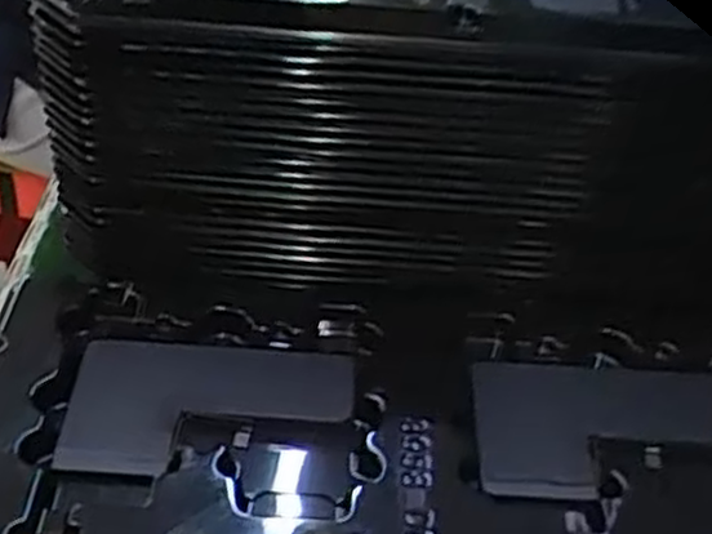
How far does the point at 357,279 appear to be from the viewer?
1.310ft

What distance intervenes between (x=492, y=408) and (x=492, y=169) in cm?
8.9

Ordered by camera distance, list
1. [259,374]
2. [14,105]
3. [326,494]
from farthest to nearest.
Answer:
[14,105]
[259,374]
[326,494]

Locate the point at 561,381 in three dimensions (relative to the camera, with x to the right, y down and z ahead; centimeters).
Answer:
(7.3, 4.1, 35.4)

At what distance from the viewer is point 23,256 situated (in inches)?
16.34

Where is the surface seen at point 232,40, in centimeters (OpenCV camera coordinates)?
(-4.2, -7.7, 33.4)

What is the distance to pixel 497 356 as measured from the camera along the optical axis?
36.7cm

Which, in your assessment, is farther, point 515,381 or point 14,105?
point 14,105

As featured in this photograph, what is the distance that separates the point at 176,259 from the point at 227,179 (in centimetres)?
5.0

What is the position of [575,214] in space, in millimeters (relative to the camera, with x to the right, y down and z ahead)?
(83, -20, 377)

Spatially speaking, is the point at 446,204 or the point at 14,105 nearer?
the point at 446,204

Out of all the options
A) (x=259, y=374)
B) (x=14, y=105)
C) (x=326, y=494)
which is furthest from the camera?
(x=14, y=105)

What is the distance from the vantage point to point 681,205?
0.38 m

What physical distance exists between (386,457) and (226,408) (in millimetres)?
59

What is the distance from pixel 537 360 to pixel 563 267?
0.147ft

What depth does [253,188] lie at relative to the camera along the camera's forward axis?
37.5 cm

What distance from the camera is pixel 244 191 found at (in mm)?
376

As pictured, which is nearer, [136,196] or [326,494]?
[326,494]

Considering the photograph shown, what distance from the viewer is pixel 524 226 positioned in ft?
1.25

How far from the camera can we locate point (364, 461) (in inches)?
12.37

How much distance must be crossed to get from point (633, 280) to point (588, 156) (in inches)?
2.23

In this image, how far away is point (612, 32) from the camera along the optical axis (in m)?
0.33

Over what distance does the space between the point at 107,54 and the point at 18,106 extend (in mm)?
544
